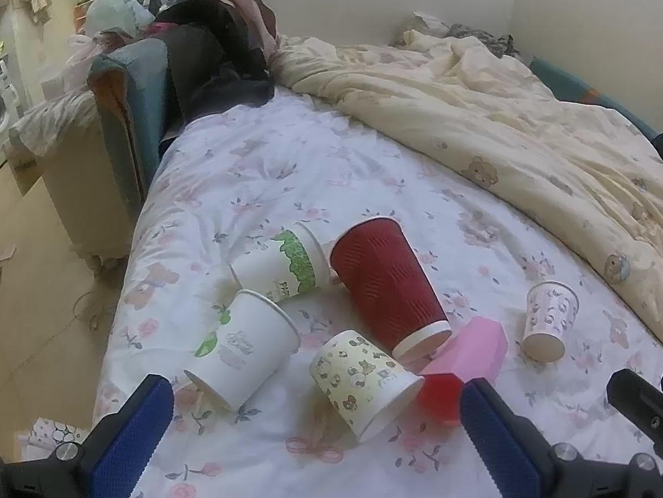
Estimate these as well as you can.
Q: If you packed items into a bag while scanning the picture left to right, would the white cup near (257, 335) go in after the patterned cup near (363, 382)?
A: no
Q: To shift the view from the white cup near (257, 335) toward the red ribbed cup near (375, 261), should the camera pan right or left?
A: right
